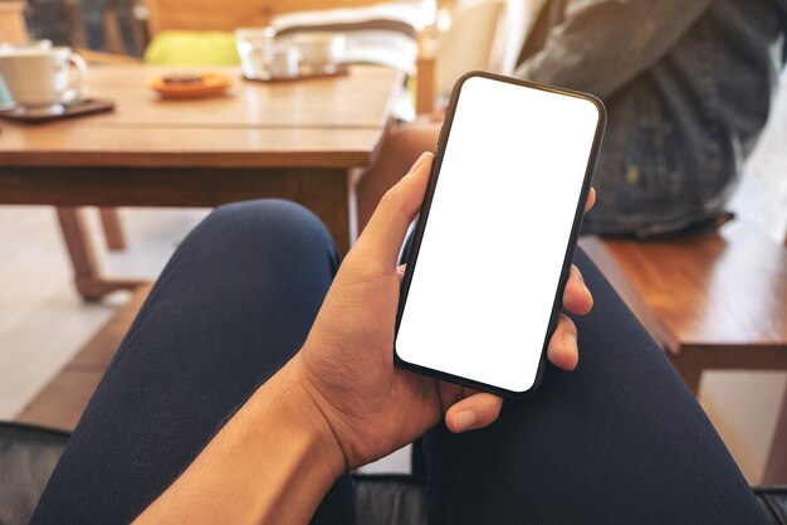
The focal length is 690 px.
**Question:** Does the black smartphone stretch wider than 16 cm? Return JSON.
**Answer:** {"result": false}

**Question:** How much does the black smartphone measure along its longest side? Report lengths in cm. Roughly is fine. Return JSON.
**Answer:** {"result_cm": 14}

